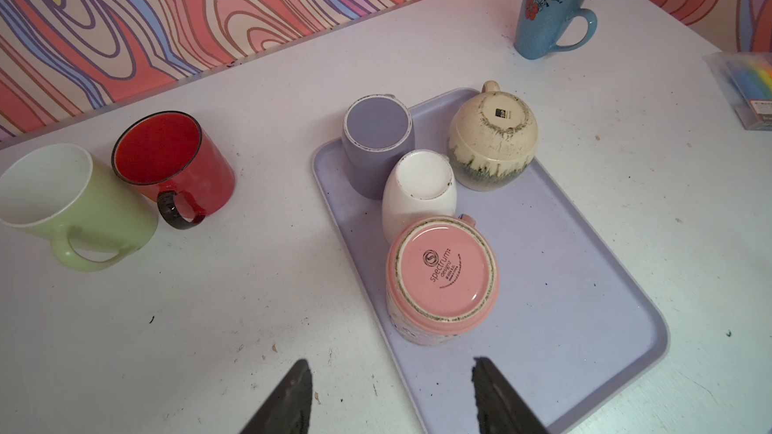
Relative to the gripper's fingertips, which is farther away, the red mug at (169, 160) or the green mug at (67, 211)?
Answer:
the red mug
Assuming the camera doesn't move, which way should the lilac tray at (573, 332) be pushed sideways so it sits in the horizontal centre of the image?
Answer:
left
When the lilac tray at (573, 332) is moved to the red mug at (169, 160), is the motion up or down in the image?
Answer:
up
